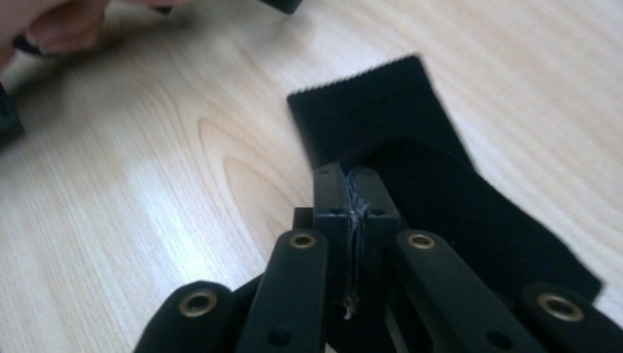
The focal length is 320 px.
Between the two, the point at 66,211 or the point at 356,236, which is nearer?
the point at 356,236

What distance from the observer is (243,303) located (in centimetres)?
6.2

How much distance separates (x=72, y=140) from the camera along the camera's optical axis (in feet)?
0.565

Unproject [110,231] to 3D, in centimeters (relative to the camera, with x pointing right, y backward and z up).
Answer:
(-9.6, -15.2, -2.7)

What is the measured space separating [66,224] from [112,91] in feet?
0.253

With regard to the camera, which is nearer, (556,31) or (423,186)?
(423,186)

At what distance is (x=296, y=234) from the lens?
75 millimetres

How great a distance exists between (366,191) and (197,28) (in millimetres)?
166

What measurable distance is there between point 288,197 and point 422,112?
80mm

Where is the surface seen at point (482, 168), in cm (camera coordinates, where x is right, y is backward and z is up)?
(8.2, -15.2, 0.4)

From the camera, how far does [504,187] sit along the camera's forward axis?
14.9 centimetres

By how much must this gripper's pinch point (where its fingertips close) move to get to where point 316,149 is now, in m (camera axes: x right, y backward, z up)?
(-0.006, -0.047, 0.020)

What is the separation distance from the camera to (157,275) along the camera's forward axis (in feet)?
0.471

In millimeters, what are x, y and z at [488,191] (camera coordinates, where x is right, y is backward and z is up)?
(75, -135, -7)

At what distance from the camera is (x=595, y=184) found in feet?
0.481

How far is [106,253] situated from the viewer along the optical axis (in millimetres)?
149

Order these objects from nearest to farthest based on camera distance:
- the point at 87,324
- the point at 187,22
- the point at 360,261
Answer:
the point at 360,261 → the point at 87,324 → the point at 187,22

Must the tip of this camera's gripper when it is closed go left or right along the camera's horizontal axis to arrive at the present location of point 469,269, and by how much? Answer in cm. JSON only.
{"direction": "right", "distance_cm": 2.2}

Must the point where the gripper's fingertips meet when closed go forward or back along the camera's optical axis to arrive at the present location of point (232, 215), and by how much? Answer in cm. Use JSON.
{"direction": "forward", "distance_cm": 3.9}

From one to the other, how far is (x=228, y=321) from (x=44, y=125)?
0.189 metres

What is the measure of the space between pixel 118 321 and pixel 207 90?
121mm

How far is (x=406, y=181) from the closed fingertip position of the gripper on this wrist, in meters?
0.048

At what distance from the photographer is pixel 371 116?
0.537 ft

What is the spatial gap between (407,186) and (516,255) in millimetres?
49

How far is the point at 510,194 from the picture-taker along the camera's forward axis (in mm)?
146

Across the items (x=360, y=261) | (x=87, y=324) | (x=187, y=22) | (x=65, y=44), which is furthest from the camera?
(x=187, y=22)

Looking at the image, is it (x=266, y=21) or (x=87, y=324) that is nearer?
(x=87, y=324)
